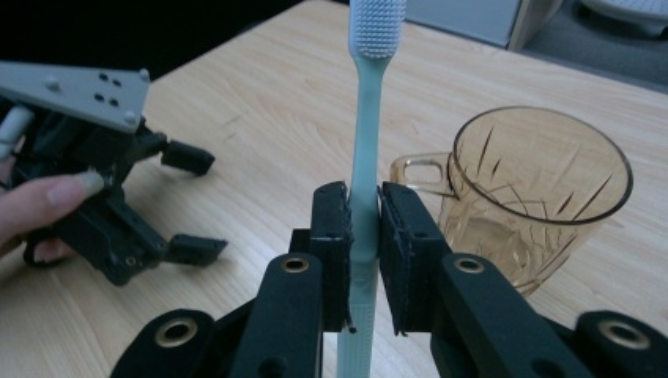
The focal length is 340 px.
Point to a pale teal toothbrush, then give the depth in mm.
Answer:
[364,126], 99 mm

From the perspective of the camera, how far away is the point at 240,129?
1.160ft

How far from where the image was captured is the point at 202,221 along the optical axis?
0.280 meters

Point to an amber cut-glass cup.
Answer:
(536, 197)

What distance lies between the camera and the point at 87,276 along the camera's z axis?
25.1 centimetres

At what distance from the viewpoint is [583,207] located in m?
0.171

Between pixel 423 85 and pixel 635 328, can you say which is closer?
pixel 635 328

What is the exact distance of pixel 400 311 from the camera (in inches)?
3.14

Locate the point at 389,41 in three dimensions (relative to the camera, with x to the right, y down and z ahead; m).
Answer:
(0.015, -0.040, 0.093)

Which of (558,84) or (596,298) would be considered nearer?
(596,298)

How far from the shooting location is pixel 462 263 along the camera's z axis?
0.235 feet

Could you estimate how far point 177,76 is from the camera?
437mm

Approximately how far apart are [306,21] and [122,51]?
888mm

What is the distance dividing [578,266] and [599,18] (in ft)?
6.494

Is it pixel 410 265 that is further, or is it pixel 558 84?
pixel 558 84

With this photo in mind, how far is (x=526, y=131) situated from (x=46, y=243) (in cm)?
30.6

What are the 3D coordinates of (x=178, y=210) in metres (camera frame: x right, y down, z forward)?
(-0.131, 0.018, 0.290)

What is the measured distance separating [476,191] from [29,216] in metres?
0.231

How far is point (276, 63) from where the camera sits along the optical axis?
1.426 ft
